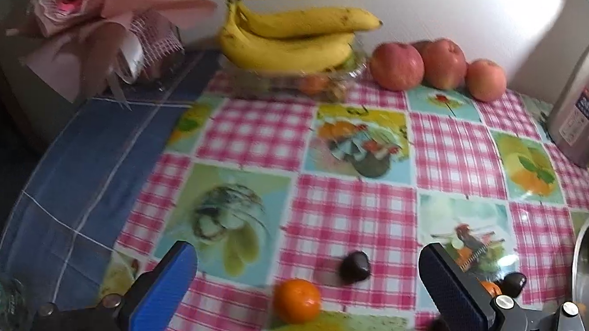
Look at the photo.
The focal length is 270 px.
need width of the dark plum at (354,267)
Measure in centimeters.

2.8 centimeters

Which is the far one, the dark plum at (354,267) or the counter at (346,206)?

The counter

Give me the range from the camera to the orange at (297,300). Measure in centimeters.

17.7 centimeters

